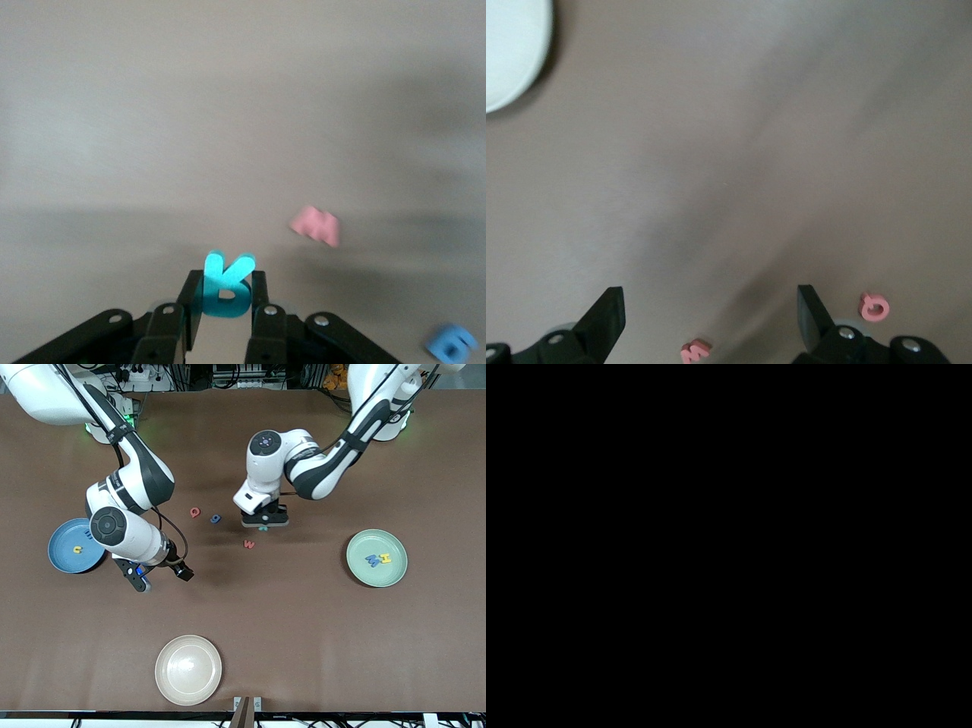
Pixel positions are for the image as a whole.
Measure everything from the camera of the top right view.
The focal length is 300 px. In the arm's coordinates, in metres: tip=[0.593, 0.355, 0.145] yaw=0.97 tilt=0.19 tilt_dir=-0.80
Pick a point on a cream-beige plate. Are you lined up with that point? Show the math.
Cream-beige plate: pixel (508, 46)
Going straight down, the gripper lands at: (724, 198)
Offset right in the picture ≈ -0.188 m
Offset up in the picture ≈ 0.147 m
Picture right, in the arm's axes = (cos(yaw), sin(yaw)) = (cos(0.97), sin(0.97)) = (0.565, 0.825)
Picture up, in the arm's axes = (-sin(yaw), cos(yaw)) = (-0.825, 0.565)
Move = offset right × picture right + offset up × picture up = -0.188 × (0.565, 0.825) + 0.147 × (-0.825, 0.565) = (-0.227, -0.072) m
Target = tip + move = (0.593, 0.355) + (-0.227, -0.072) = (0.366, 0.283) m
Distance to move = √((-0.227)² + (-0.072)²) = 0.238 m
Lined up (within 0.02 m)? 0.238 ≥ 0.02, so no
